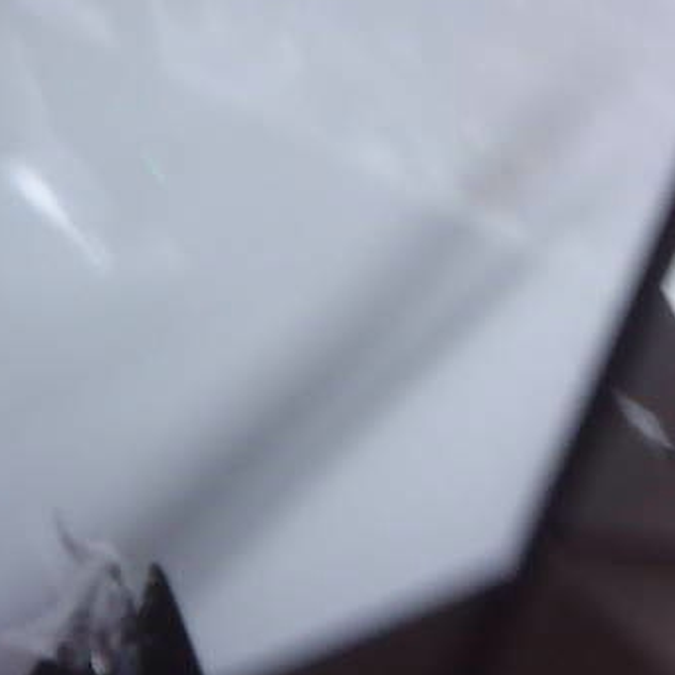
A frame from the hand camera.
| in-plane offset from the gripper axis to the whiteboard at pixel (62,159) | 6.0 centimeters to the left, 7.8 centimeters down |
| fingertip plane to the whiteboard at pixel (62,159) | 29.2 centimeters |
